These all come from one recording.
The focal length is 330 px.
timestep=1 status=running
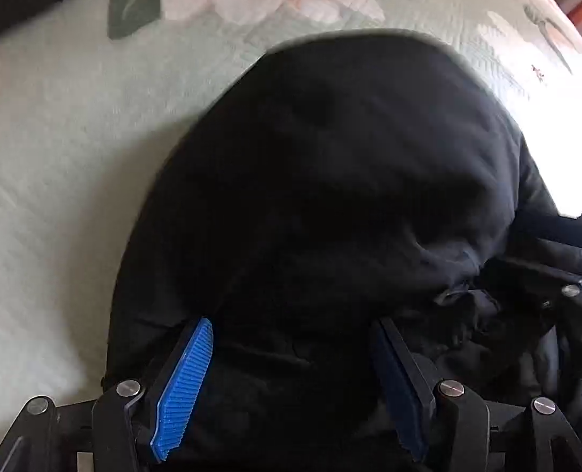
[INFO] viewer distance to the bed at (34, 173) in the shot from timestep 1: 5 in
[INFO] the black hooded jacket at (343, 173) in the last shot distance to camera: 4 in
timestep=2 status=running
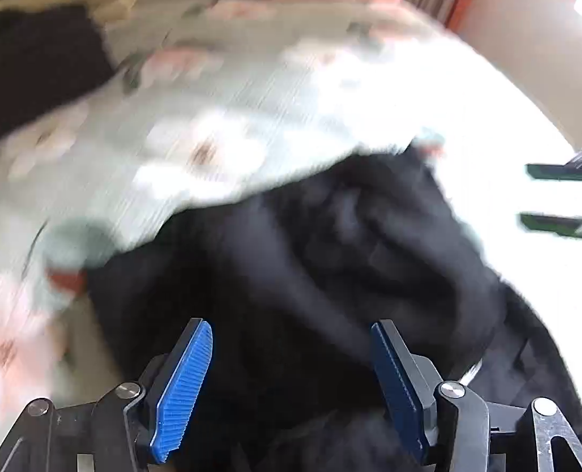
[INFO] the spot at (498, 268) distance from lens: 18 in
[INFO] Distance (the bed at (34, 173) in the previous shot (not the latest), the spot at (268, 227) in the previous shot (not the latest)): 5 in
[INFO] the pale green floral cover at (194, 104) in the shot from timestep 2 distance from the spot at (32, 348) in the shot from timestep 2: 18 in
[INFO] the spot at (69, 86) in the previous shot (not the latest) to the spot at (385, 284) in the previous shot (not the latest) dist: 7 in
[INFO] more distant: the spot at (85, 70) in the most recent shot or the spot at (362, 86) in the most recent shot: the spot at (362, 86) in the most recent shot
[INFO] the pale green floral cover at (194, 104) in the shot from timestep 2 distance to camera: 21 in
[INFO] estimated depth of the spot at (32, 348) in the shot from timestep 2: 11 in
